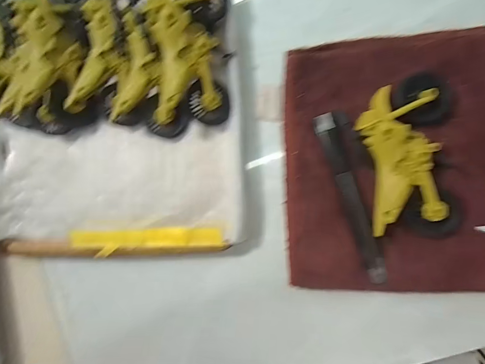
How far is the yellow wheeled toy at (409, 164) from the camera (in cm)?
21.4
